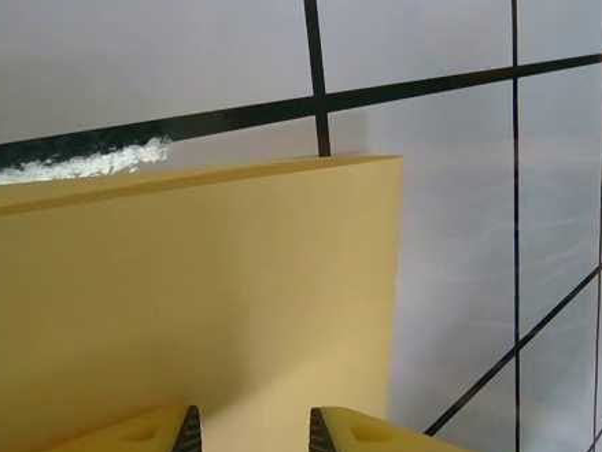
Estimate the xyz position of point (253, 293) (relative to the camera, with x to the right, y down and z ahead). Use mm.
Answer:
(-8, 12, 94)

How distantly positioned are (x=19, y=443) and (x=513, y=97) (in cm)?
17.4

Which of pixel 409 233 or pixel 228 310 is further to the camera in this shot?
pixel 409 233

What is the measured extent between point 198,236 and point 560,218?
19.0 cm

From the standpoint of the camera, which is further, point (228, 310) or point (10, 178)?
point (228, 310)

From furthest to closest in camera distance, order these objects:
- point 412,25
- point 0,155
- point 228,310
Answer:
1. point 412,25
2. point 228,310
3. point 0,155

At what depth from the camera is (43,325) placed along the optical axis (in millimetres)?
69

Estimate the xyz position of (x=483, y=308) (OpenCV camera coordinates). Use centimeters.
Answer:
(6.0, 2.7, 18.4)

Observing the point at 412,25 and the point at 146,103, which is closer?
the point at 146,103

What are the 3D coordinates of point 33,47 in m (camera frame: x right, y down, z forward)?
(-0.036, -0.024, 0.070)

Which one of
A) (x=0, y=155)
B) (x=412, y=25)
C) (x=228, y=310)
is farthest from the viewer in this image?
(x=412, y=25)

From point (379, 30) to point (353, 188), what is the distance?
0.136ft

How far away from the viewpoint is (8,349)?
0.066 meters

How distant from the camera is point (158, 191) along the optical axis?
7.9cm

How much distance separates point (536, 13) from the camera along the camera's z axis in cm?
19.4

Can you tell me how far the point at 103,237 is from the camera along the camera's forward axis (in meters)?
0.073

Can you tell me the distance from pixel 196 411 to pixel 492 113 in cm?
13.4

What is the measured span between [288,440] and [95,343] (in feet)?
0.169

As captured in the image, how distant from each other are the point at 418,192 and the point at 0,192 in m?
0.106

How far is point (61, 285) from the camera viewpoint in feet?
0.228

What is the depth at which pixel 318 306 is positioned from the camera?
0.108 m

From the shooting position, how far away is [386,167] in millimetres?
120

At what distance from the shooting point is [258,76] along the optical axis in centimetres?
10.1
